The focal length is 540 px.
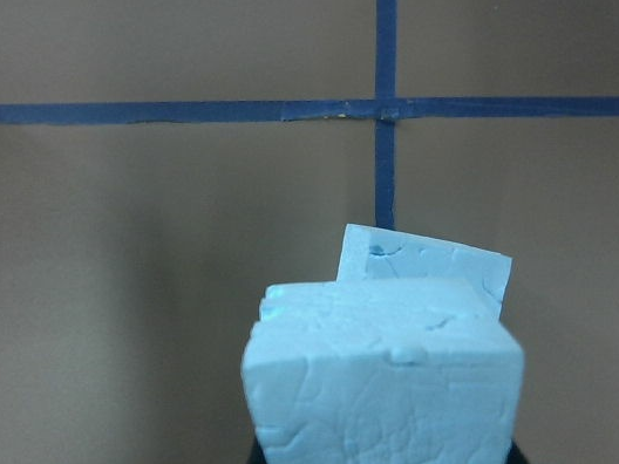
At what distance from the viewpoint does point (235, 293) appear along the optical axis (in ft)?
0.88

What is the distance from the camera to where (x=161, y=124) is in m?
0.26

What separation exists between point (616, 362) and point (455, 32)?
0.19 metres

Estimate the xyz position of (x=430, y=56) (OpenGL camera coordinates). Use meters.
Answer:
(0.060, 0.086, -0.266)

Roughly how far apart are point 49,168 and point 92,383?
0.345 feet

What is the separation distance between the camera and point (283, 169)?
10.48 inches

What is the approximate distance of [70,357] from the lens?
267 millimetres

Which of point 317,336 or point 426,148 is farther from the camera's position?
point 426,148

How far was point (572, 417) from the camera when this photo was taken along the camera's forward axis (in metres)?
0.28

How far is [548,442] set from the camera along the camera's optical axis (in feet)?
0.93

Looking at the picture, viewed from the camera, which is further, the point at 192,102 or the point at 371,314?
the point at 192,102

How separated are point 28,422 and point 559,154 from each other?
295mm

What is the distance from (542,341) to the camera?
280 millimetres

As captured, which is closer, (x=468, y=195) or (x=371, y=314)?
(x=371, y=314)

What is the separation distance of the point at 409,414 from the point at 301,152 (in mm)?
171

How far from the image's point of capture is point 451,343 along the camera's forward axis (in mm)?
115

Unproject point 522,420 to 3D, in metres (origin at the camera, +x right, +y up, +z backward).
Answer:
(0.113, -0.100, -0.282)

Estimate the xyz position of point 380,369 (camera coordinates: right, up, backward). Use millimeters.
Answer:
(15, -29, -114)

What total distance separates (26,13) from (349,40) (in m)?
0.15

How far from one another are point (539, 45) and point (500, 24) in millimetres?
23

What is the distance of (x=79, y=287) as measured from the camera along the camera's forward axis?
26.5 cm
